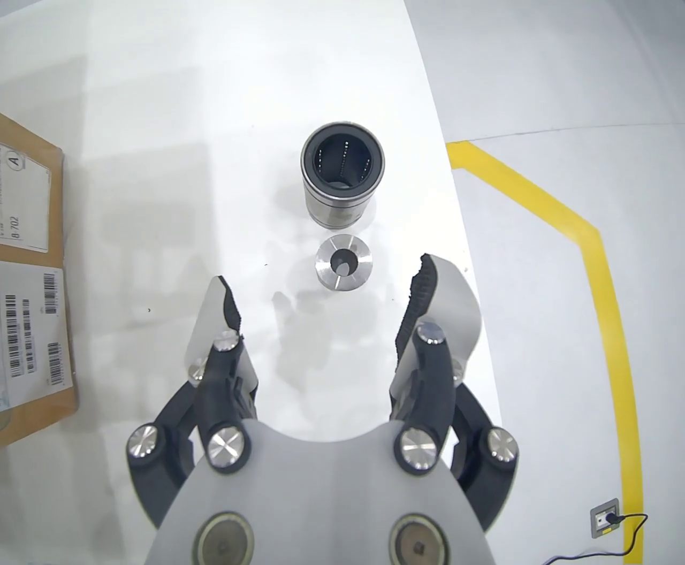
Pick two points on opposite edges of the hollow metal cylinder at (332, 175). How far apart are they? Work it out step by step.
Real span ≈ 5.0 cm
Edge pixels: (303, 180), (383, 169)
Span in the image = sqrt((383 - 303)^2 + (180 - 169)^2) = 81 px
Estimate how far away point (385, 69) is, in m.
0.23
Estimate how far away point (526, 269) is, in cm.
82.2
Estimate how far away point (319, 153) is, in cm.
16.3
